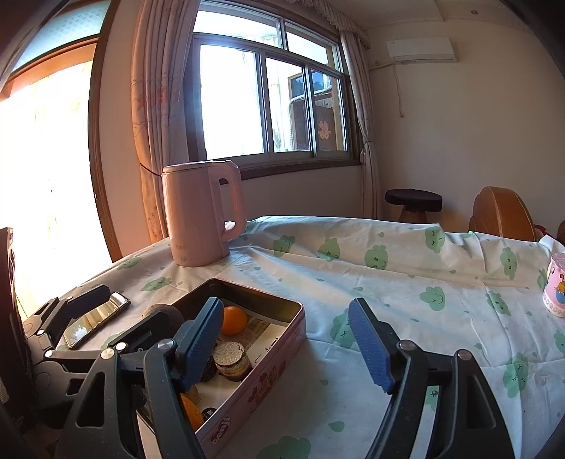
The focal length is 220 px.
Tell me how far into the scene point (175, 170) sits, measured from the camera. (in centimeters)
Somewhere near 37.1 centimeters.
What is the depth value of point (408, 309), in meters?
0.256 meters from the camera.
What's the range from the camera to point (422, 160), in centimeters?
Close to 190.0 centimeters.
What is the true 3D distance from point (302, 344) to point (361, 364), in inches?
Estimated: 2.8 inches.
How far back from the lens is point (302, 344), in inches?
It's roughly 9.0 inches from the lens.
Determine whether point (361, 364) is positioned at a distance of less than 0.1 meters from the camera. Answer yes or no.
no
